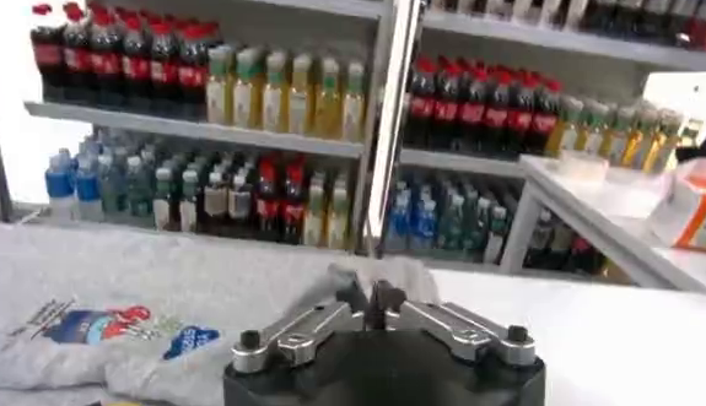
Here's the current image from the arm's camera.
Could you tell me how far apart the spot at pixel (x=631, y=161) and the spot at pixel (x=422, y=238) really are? 25.3in
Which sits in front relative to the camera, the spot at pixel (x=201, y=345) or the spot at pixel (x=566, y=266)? the spot at pixel (x=201, y=345)
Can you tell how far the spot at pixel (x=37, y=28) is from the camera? 40.4in
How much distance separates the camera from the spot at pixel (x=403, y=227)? 47.2in
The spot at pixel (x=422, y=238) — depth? 47.5in
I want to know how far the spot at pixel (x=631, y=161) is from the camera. 45.4in
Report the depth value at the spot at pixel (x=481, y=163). 43.7in
